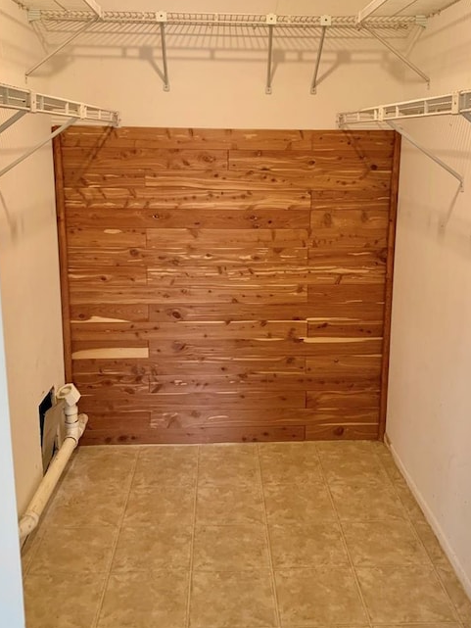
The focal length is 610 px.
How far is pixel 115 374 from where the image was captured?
10.7 ft

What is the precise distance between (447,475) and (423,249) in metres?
0.98

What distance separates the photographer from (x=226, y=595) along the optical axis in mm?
2257

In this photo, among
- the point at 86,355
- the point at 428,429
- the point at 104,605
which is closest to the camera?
the point at 104,605

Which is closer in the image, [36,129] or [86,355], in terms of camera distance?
[36,129]

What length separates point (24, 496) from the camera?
2.62 metres

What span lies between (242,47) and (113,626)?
8.34ft

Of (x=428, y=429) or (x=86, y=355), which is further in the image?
(x=86, y=355)

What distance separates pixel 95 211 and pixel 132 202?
0.19 meters

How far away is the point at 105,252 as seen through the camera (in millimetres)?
3131

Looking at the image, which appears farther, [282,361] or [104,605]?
[282,361]

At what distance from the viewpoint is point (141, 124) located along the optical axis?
2992 millimetres

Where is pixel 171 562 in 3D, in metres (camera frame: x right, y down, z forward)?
(-0.25, 0.97, 2.43)

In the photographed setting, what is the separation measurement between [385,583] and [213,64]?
7.94 ft

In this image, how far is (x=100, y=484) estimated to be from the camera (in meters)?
2.98

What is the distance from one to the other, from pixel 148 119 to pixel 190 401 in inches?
58.5

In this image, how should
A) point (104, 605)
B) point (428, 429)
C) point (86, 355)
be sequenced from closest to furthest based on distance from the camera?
point (104, 605), point (428, 429), point (86, 355)

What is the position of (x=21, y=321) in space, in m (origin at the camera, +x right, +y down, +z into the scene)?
(-0.88, 0.03, 2.51)

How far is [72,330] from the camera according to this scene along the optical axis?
322 centimetres

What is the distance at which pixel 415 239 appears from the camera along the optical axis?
2.83m

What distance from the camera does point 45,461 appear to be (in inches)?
117

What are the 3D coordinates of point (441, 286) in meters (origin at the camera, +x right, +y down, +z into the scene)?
(0.86, -0.11, 2.51)

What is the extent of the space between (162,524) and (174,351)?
0.92m
